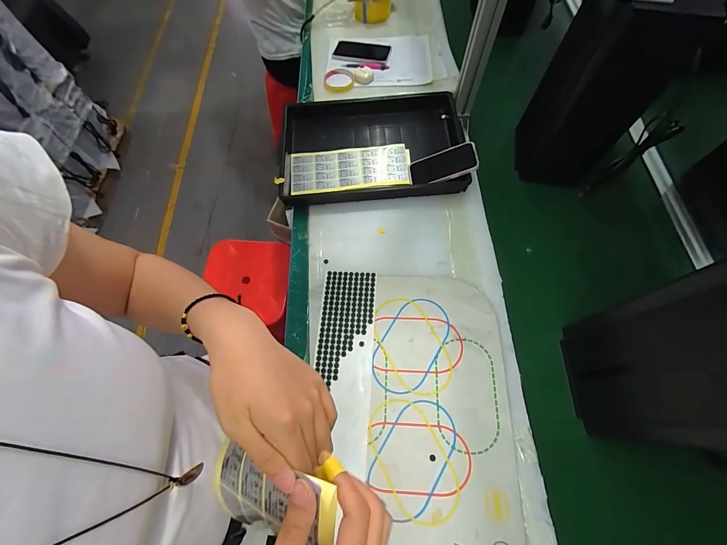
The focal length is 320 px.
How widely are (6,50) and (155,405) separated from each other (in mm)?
1757

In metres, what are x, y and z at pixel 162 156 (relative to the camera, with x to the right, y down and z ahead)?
(-1.114, -0.644, 1.791)

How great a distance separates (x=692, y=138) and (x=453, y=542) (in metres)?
1.325

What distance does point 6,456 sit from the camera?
15.8cm

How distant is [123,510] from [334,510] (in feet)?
0.423

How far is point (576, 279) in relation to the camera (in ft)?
2.585

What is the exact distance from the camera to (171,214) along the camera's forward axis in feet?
5.514

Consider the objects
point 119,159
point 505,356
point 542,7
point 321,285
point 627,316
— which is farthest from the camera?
point 119,159

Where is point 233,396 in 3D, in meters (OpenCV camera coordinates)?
(-0.092, 0.088, 0.228)

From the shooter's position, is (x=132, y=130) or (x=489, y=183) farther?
(x=132, y=130)

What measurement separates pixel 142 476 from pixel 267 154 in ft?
6.937

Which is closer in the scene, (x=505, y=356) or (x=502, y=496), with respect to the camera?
(x=502, y=496)

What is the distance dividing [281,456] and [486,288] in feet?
1.716

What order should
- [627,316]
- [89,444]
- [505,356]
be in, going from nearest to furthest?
[89,444] < [627,316] < [505,356]

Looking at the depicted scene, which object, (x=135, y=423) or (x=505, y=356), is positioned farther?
(x=505, y=356)

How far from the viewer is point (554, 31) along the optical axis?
0.948m

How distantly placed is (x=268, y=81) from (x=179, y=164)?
71.8 centimetres

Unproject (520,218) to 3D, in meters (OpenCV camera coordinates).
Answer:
(0.397, -0.137, 0.819)

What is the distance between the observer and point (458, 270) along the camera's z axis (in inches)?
26.10

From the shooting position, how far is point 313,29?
1022 millimetres

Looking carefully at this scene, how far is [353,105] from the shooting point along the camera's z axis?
81.9 cm

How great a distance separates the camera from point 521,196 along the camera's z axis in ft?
2.603

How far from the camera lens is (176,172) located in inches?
70.03
